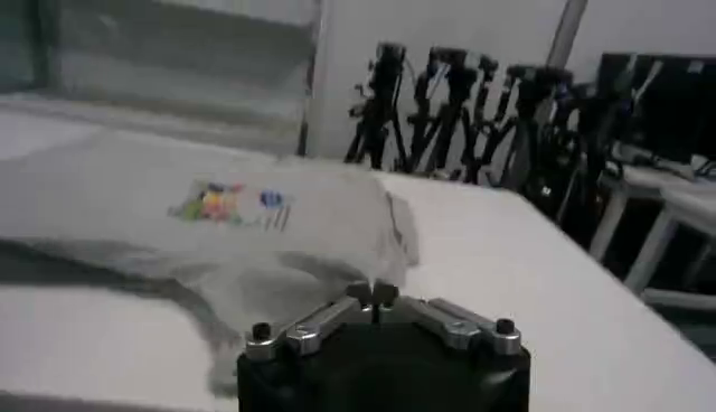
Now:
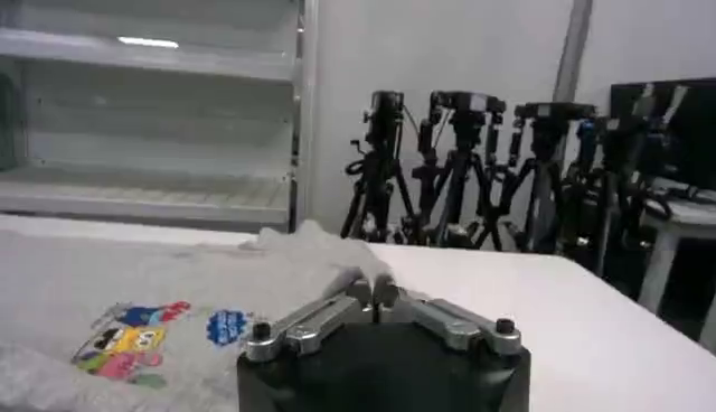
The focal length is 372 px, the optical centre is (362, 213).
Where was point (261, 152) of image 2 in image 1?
[273, 91]
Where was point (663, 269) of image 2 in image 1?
[612, 222]
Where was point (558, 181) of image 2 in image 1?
[535, 139]
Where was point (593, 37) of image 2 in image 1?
[594, 3]
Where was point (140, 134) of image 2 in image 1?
[163, 65]
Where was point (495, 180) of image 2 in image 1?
[480, 133]
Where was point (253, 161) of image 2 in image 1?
[265, 98]
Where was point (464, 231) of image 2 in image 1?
[449, 176]
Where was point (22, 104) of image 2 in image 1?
[55, 27]
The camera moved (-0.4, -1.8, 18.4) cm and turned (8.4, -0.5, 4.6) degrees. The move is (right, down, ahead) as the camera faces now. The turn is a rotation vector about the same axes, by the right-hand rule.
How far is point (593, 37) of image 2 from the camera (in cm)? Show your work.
Same point in image 1: (594, 3)
Lens distortion: small
Without the rotation = (594, 3) rotated by (-8.4, 0.5, -4.6) degrees = (568, 53)
Parallax in x = 568 - 593 = -25 px
Pixels from centre = 568 - 362 = 206 px
Depth = (focal length * move right - pixels from centre * move ahead) / parallax = (372 * (-0.4) - 206 * 18.4) / (-25) = (-148.8 - 3790.4) / (-25) = -3939.2 / (-25) = 157.6 cm
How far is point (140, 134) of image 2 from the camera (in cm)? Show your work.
Same point in image 1: (163, 65)
Lens distortion: small
Without the rotation = (163, 65) rotated by (-8.4, 0.5, -4.6) degrees = (167, 141)
Parallax in x = 167 - 140 = 27 px
Pixels from centre = 167 - 362 = -195 px
Depth = (focal length * move right - pixels from centre * move ahead) / parallax = (372 * (-0.4) - (-195) * 18.4) / 27 = (-148.8 - (-3588)) / 27 = 3439.2 / 27 = 127.4 cm
